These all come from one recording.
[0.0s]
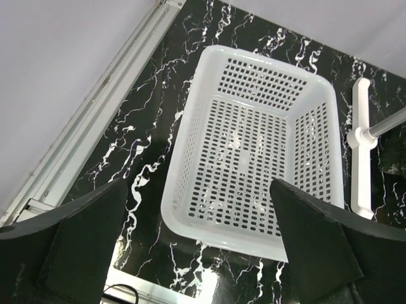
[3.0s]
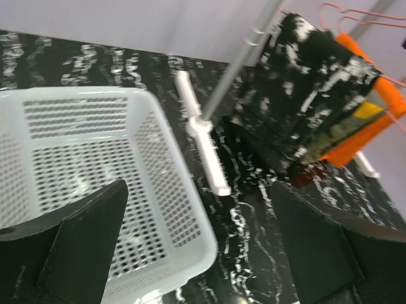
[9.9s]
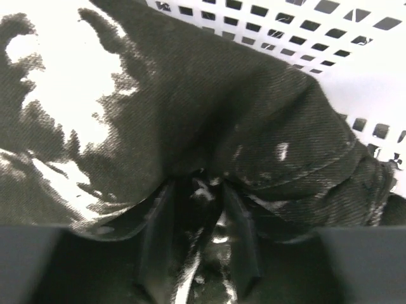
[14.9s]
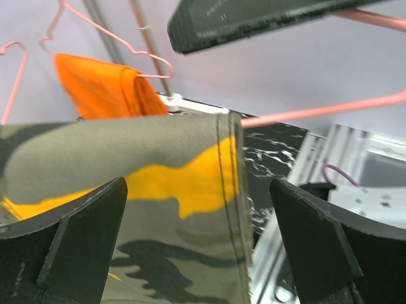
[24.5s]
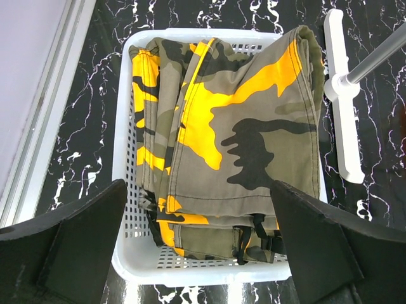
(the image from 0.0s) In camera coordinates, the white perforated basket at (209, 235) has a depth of 31.5 cm.
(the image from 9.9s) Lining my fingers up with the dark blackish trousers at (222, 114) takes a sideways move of 0.9 cm right.
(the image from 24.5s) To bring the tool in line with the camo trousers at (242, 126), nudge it right.
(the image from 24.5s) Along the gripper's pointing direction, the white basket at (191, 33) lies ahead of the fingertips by 29.8 cm.
